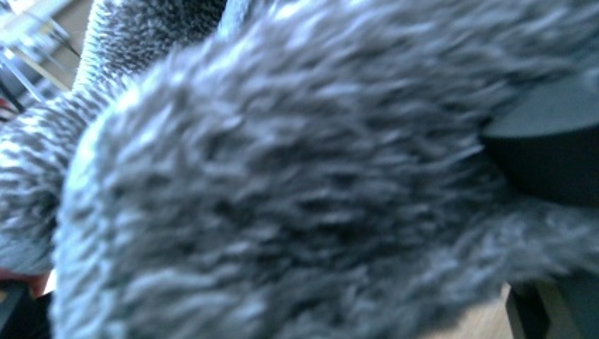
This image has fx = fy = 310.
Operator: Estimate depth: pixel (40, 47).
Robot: roughly 1.18 m
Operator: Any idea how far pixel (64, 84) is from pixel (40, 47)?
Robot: roughly 0.15 m
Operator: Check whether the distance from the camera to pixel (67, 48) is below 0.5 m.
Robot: no
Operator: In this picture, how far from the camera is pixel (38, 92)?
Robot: roughly 1.44 m
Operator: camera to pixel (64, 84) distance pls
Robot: roughly 1.26 m
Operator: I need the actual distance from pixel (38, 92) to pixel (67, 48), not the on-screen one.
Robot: roughly 0.38 m
